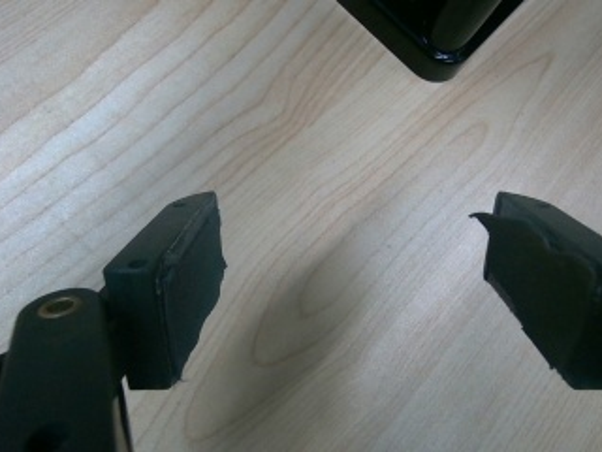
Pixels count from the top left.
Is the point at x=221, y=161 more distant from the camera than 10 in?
no
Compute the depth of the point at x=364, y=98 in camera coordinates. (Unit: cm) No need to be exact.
16
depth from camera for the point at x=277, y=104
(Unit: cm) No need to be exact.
15
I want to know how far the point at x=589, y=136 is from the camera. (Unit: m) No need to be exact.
0.17
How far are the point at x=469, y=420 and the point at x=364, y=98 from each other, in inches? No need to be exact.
5
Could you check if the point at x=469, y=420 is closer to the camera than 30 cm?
yes
